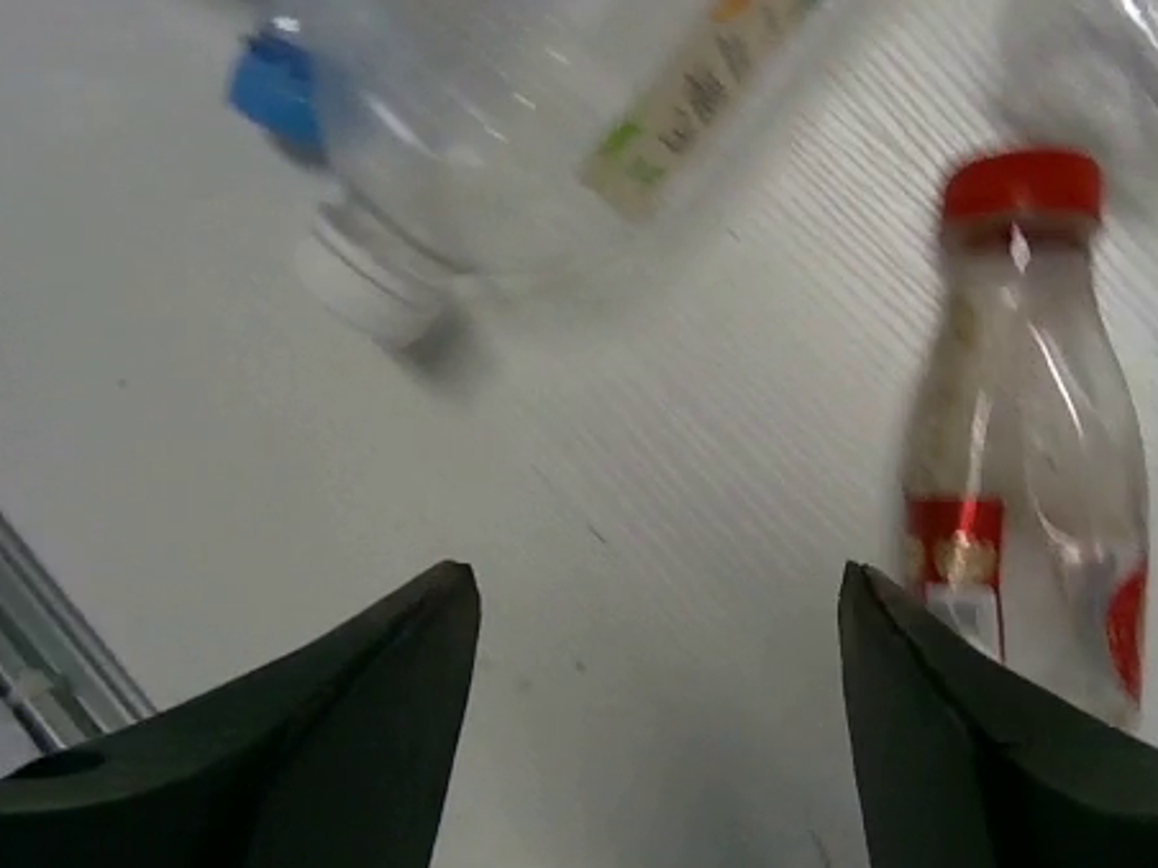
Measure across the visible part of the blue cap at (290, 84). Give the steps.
True size ≈ 2.5 cm
Edge pixels: (267, 131), (305, 56)
Size in the image = sqrt((305 - 267)^2 + (131 - 56)^2) = 84 px
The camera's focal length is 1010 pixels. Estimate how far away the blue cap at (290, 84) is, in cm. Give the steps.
Distance = focal length * true size / size in the image = 1010 * 2.5 / 84 = 30.1 cm
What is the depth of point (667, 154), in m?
0.259
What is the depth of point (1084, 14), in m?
0.268
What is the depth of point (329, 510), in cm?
32.0
